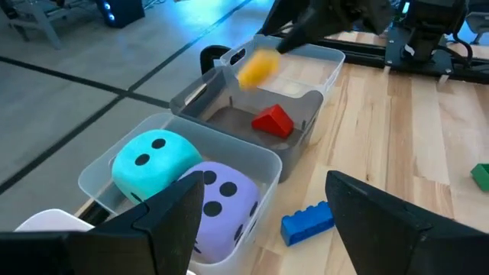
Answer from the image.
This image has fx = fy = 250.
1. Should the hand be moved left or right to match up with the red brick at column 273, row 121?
right
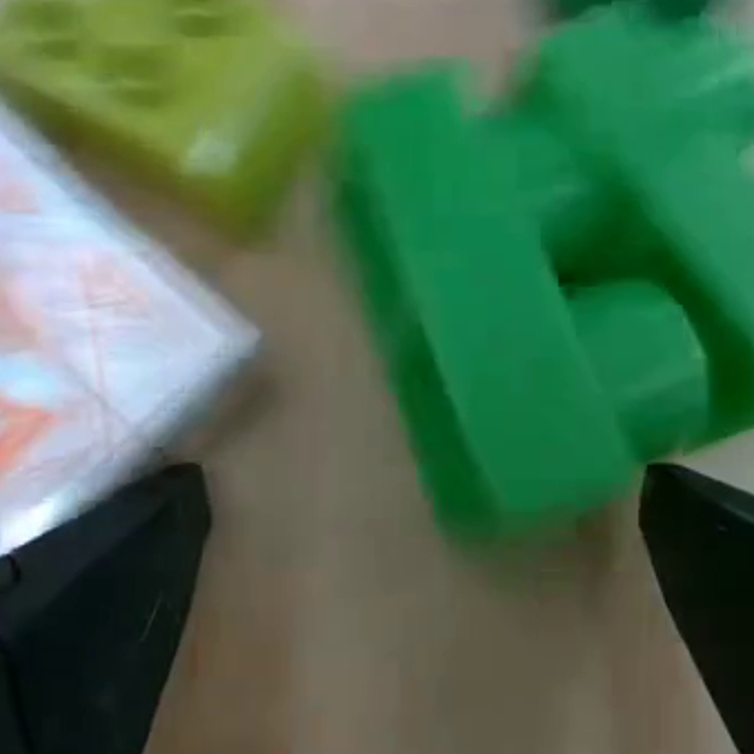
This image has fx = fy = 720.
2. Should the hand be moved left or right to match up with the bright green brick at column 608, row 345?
right
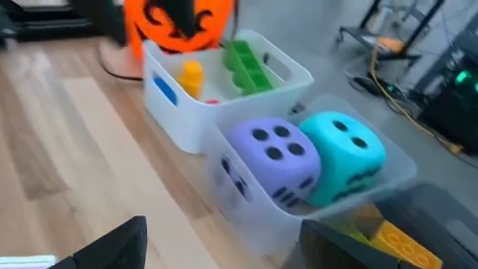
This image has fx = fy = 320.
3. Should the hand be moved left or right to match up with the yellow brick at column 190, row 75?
left
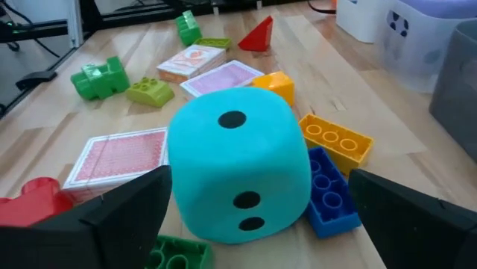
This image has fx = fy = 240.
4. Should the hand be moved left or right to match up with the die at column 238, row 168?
left
